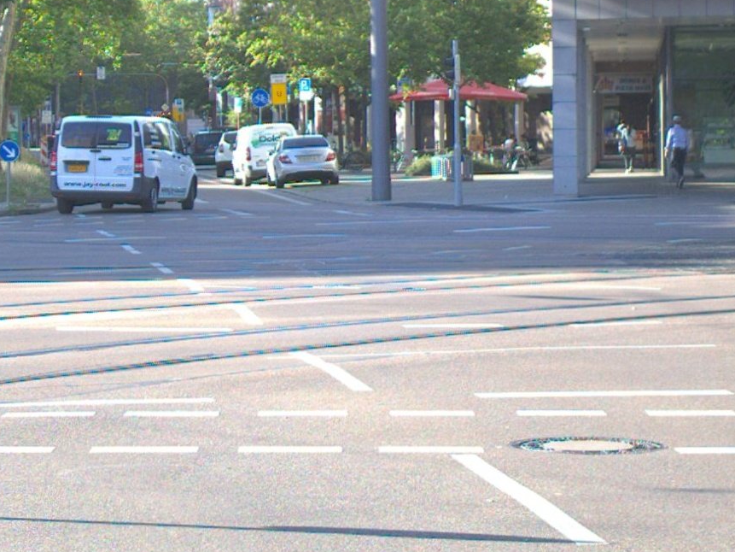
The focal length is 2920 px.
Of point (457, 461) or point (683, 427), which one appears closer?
point (457, 461)

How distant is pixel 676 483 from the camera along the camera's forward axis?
1315cm

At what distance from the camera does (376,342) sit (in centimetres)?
2168

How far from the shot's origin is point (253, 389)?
1780cm

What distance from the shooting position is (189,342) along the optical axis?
2168 centimetres

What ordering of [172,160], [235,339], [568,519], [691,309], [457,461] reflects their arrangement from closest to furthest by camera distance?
1. [568,519]
2. [457,461]
3. [235,339]
4. [691,309]
5. [172,160]

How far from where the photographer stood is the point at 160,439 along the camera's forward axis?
588 inches

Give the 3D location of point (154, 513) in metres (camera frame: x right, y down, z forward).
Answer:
(-0.88, 0.97, 12.02)

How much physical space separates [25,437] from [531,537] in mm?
4167

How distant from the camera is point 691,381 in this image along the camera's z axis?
59.6ft

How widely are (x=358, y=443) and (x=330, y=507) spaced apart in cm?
262

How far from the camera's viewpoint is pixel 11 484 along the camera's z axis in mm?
13051

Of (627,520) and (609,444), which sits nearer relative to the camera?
(627,520)

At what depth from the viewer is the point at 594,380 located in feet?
59.6

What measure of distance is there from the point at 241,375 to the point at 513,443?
4.45m

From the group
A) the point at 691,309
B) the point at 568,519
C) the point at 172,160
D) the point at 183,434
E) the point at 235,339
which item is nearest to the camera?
the point at 568,519

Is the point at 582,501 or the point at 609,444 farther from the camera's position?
the point at 609,444

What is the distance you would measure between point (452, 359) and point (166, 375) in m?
2.09

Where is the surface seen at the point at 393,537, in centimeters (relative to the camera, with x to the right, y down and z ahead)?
(10, 100, 1138)

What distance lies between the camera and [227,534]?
448 inches

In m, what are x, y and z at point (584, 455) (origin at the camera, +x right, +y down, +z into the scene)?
(1.05, 0.86, 14.31)

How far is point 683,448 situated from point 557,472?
4.57 feet

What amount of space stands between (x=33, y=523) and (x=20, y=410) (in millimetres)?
4926
